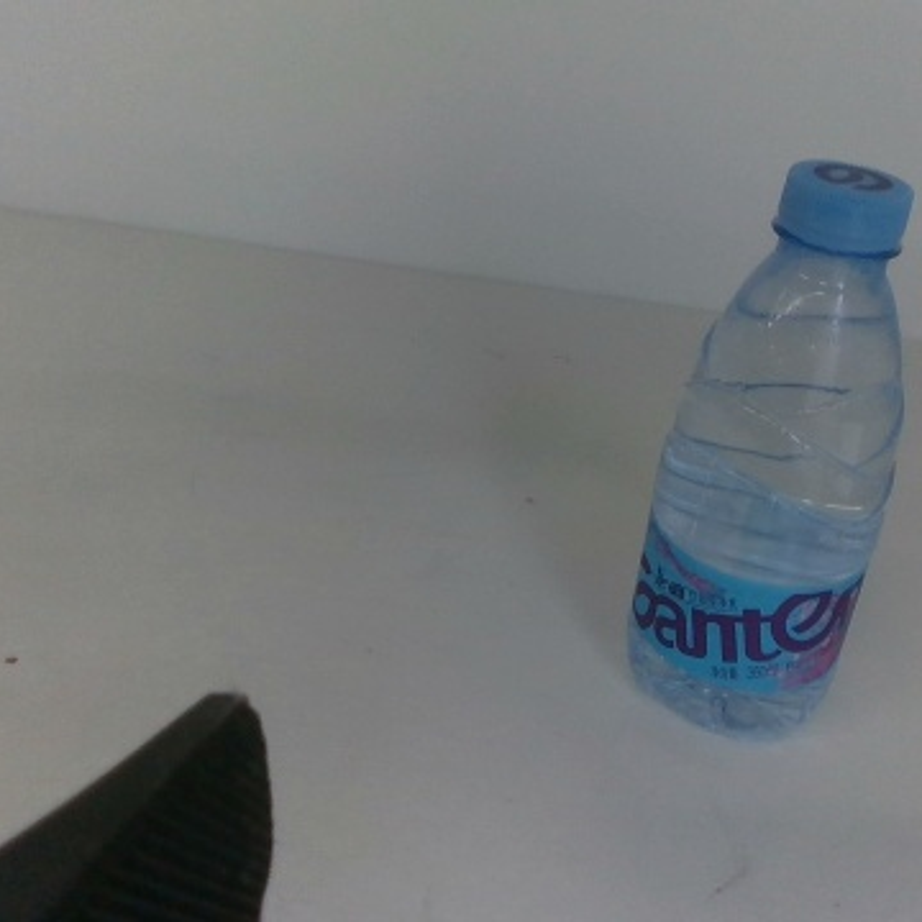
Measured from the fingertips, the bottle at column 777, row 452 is 19.1 cm away.
